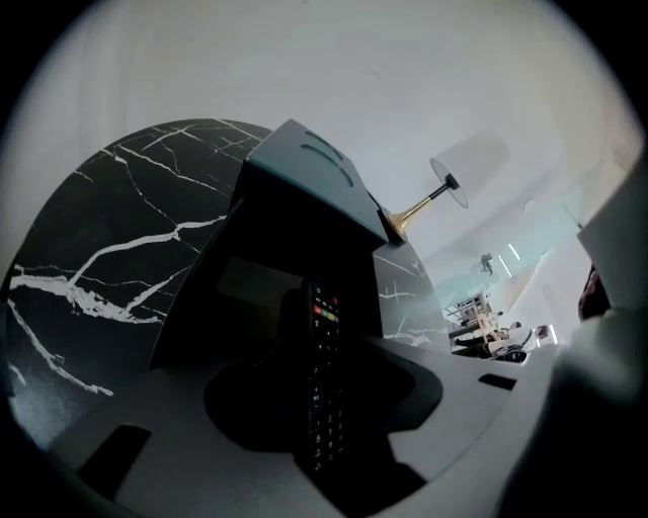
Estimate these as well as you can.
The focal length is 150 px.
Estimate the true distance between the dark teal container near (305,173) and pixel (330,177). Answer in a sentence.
distance from the dark teal container near (305,173) to pixel (330,177) is roughly 0.043 m
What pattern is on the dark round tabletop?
White marble-like veins
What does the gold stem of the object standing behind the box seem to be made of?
Shiny metal
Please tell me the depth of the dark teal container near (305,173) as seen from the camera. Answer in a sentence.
The camera sees the dark teal container near (305,173) at a depth of 0.117 m.
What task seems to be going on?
The gripper seems to be handling a remote control next to a box on a table.
